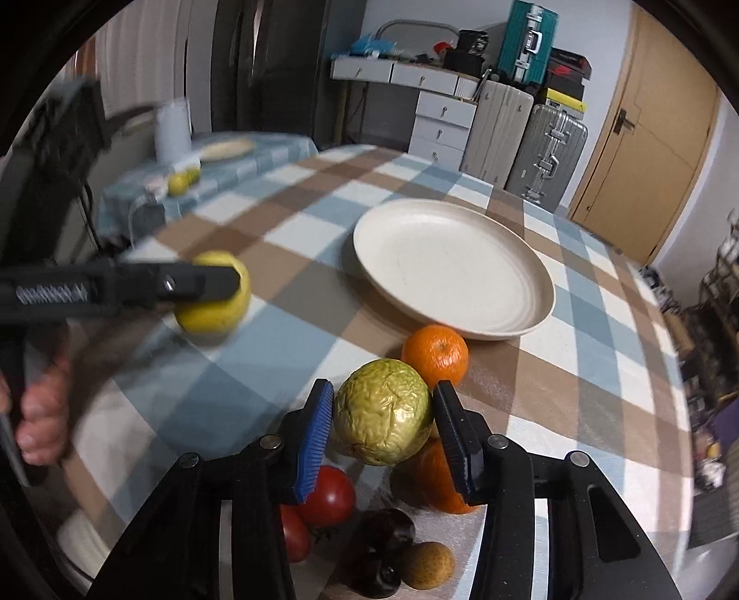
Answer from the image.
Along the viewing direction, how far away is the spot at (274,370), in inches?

6.7 inches.

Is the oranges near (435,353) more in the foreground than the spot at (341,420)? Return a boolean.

False

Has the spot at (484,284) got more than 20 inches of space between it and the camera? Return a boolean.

False

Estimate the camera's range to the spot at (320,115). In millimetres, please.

1576 millimetres.

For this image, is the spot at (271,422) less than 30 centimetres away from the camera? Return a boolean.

True

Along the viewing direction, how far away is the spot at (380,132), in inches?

75.3 inches.

